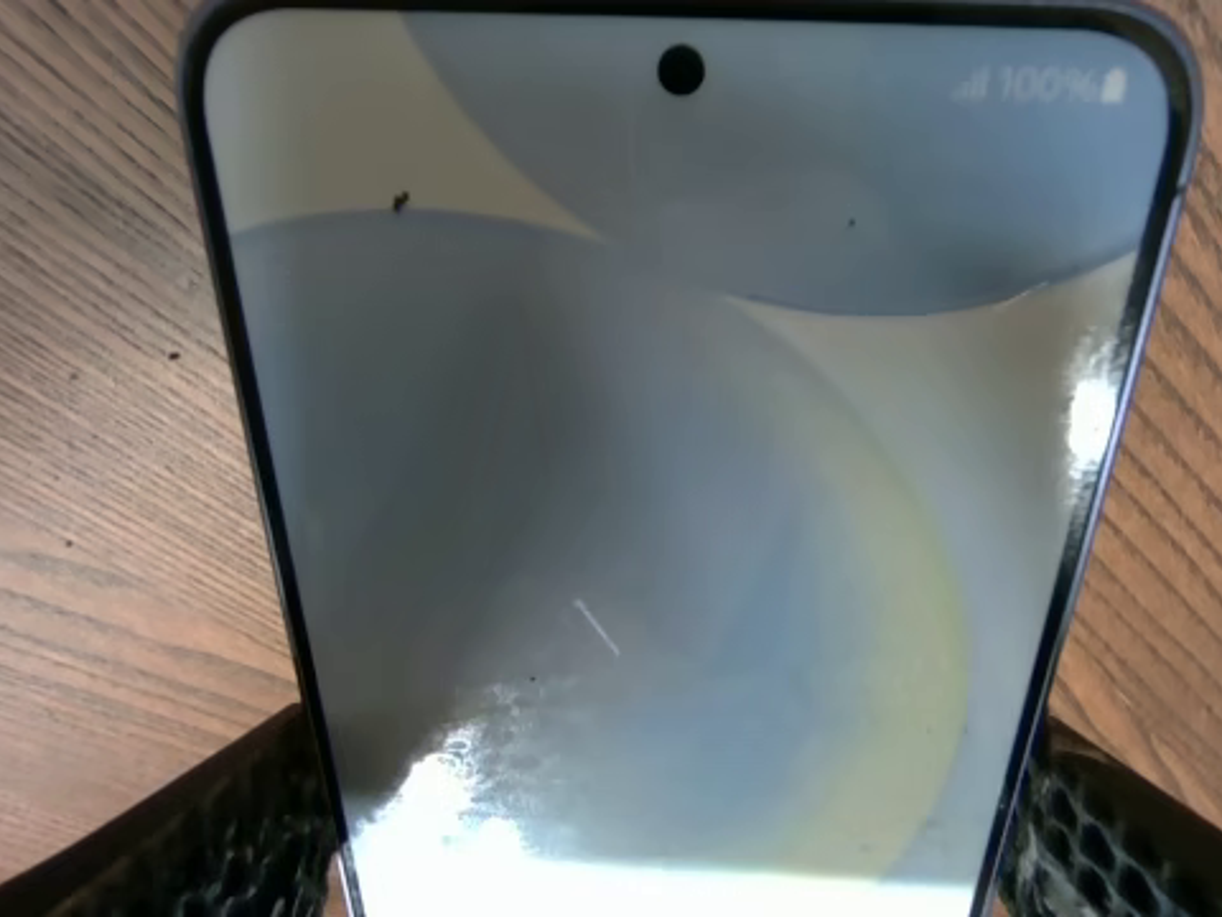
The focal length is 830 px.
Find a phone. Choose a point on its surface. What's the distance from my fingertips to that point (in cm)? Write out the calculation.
Where the fingertips would meet: pixel (676, 752), depth ~ 9.5 cm
Phone: pixel (686, 268), depth ~ 6.4 cm
Forward = object depth - fingertip depth = 6.4 - 9.5 = -3.1 cm
Right of the fingertips ~ 0.1 cm
Down from the fingertips ~ -4.8 cm
Total distance = sqrt(forward**2 + right**2 + down**2) = sqrt((-3.1)**2 + 0.1**2 + (-4.8)**2) = 5.7 cm
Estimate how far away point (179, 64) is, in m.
0.126
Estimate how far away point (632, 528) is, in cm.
7.3
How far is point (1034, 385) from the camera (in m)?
0.066
